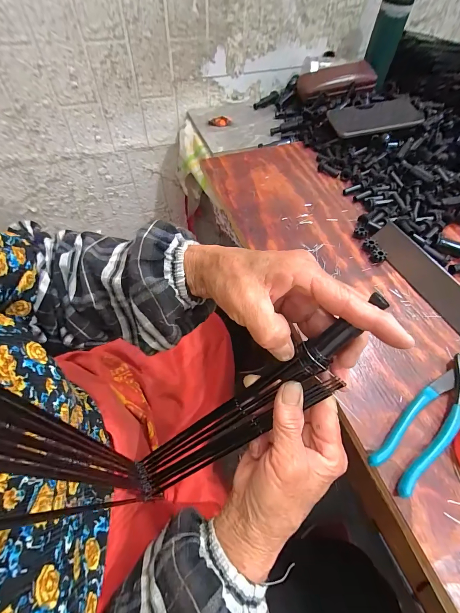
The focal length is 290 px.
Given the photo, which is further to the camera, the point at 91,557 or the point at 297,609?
the point at 297,609

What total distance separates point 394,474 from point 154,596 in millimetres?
210

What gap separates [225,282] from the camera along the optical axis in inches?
8.20

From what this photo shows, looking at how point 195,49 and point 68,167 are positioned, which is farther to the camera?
point 68,167

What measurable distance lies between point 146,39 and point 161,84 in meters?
0.076

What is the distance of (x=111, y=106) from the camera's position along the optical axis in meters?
0.627

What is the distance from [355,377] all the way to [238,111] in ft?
2.258

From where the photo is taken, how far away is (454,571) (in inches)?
8.72

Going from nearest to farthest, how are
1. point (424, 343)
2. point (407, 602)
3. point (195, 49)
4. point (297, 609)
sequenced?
point (424, 343), point (297, 609), point (195, 49), point (407, 602)

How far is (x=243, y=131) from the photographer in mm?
631

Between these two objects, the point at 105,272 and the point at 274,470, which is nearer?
the point at 274,470

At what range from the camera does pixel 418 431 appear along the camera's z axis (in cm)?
27.4

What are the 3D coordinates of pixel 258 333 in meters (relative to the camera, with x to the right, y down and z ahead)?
(0.020, 0.018, 0.200)

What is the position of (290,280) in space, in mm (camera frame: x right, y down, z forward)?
(41, -18, 196)

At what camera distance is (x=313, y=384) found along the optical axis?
0.226m

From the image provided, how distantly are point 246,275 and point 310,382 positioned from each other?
0.321 ft

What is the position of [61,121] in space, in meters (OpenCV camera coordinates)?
(-0.353, -0.389, 0.614)

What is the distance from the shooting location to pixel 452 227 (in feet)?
1.425

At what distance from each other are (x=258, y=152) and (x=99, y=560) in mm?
606

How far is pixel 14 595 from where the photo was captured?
15.3cm

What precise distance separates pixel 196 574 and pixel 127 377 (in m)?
0.302

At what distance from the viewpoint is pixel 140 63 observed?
0.584 meters

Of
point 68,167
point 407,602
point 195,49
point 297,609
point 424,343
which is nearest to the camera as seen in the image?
point 424,343
